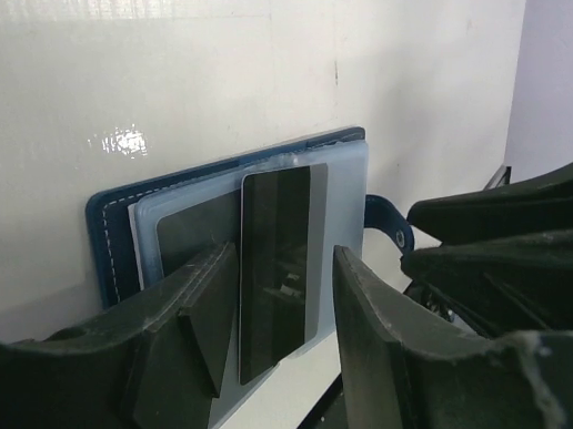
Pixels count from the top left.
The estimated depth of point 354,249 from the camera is 23.1 cm.
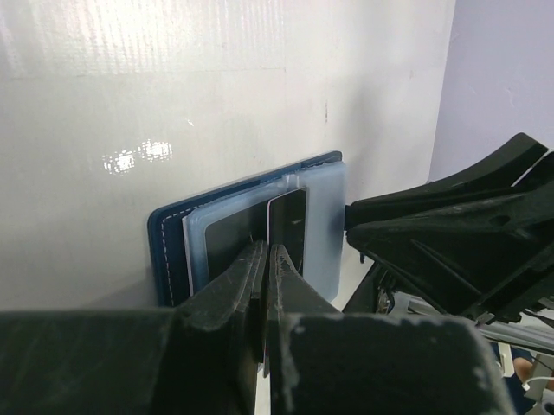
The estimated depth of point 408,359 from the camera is 3.1 cm.
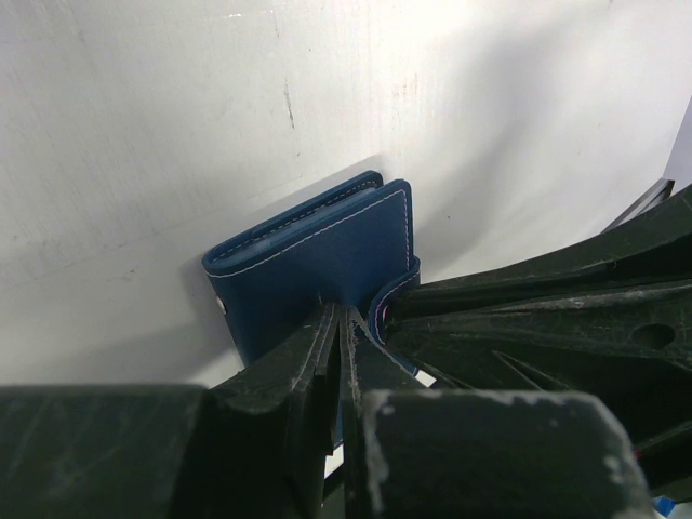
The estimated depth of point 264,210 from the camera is 13.5 cm.
